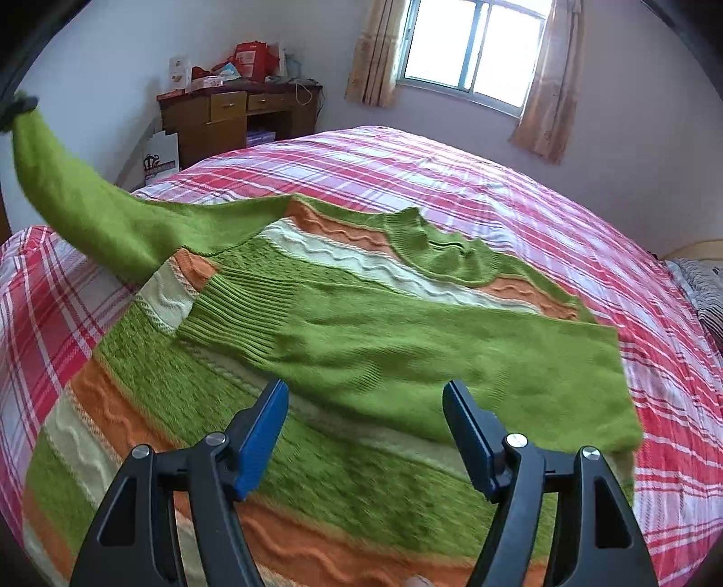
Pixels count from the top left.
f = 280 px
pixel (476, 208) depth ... 40.2 centimetres
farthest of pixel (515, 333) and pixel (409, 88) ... pixel (409, 88)
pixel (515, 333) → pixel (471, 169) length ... 63.6 centimetres
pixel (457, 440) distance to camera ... 8.7 centimetres
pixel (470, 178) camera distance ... 56.5 centimetres
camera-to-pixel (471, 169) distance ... 64.3 centimetres
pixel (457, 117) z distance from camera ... 147.6 centimetres
